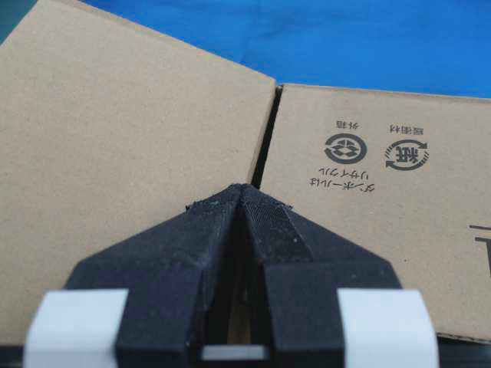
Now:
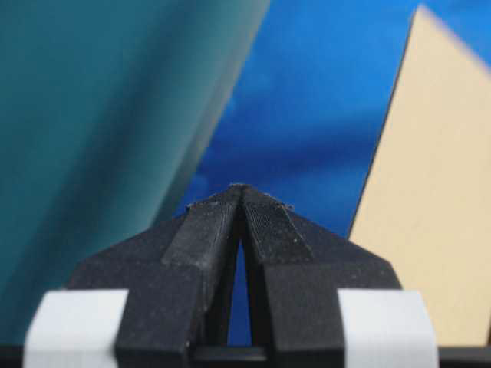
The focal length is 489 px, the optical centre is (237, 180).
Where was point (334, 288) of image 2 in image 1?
on the gripper
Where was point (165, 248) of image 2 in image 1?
on the gripper
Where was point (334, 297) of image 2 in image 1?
on the gripper
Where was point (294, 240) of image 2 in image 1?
on the gripper
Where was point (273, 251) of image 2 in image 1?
on the gripper
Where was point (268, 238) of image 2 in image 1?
on the gripper
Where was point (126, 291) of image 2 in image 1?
on the gripper
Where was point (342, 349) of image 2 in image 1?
on the gripper
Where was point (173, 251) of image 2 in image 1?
on the gripper
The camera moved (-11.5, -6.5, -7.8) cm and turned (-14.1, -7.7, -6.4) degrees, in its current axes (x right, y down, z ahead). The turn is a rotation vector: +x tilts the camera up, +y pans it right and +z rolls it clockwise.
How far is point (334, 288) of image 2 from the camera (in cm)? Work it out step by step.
In image 1: it moves with the camera, so can't triangulate
Depth ≈ 7.2 cm
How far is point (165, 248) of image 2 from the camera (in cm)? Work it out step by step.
In image 1: it moves with the camera, so can't triangulate
Depth ≈ 8.8 cm
